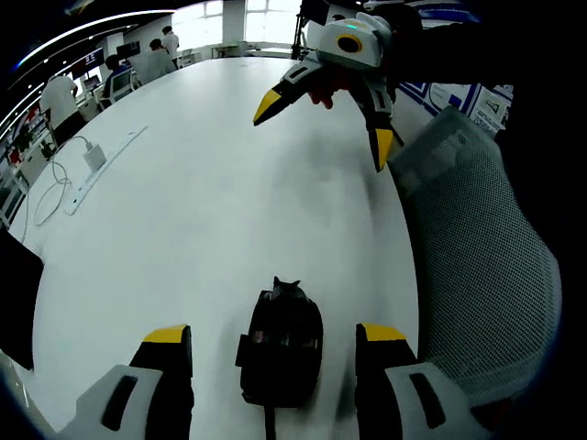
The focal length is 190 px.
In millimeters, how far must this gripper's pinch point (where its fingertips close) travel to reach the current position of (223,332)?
83

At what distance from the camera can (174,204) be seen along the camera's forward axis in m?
0.232

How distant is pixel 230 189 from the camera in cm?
25.5

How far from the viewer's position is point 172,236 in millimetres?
207

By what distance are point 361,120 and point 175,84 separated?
81.5cm

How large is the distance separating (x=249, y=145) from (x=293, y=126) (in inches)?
4.77

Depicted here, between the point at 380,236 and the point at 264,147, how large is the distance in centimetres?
23.8

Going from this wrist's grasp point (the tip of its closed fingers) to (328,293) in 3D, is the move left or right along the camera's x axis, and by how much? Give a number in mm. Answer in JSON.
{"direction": "right", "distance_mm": 43}

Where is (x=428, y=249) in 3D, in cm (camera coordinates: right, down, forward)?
(21.7, 2.6, 23.4)

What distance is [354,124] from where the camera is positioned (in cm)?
42.8

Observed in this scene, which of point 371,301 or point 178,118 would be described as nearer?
point 371,301

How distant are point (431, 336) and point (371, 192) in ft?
0.769

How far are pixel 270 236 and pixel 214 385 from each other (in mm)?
170

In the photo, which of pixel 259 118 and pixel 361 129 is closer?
pixel 259 118

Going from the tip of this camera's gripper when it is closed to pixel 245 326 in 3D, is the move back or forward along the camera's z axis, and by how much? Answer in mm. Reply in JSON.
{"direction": "forward", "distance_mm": 50}

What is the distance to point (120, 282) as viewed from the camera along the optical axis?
165mm

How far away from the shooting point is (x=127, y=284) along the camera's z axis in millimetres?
167

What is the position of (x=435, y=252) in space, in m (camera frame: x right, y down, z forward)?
(0.220, 0.029, 0.221)

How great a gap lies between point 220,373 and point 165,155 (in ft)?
1.146

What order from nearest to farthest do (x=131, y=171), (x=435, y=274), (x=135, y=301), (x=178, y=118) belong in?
(x=135, y=301)
(x=435, y=274)
(x=131, y=171)
(x=178, y=118)

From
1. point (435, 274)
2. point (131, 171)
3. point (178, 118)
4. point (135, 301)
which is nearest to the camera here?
point (135, 301)

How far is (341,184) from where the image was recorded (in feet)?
0.930

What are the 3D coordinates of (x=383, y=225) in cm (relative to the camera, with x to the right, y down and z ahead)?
(14.0, -0.9, 24.9)

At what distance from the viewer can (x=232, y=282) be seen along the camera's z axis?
18.8 centimetres

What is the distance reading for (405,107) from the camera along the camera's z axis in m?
1.762

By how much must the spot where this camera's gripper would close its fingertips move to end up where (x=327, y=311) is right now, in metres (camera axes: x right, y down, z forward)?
(0.041, 0.020, 0.066)

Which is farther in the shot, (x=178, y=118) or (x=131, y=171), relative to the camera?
(x=178, y=118)
